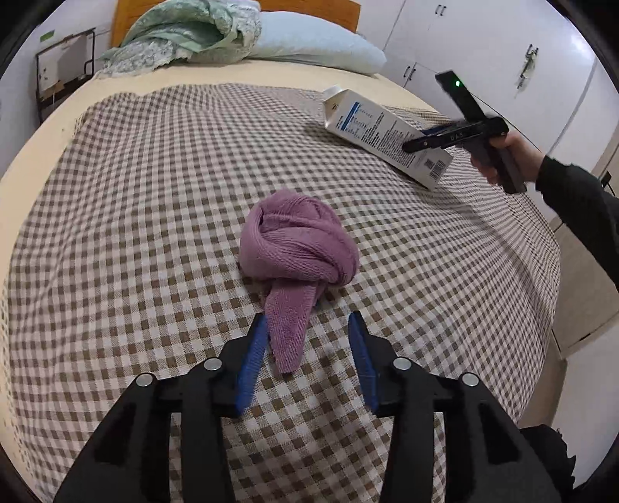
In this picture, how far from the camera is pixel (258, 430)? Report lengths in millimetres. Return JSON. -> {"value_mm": 111}
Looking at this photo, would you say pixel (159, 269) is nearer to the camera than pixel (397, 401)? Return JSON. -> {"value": false}
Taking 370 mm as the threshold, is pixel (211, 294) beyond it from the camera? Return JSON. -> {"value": false}
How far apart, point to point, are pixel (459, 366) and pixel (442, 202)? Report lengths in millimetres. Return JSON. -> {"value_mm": 262}
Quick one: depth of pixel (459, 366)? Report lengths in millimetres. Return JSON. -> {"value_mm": 167}
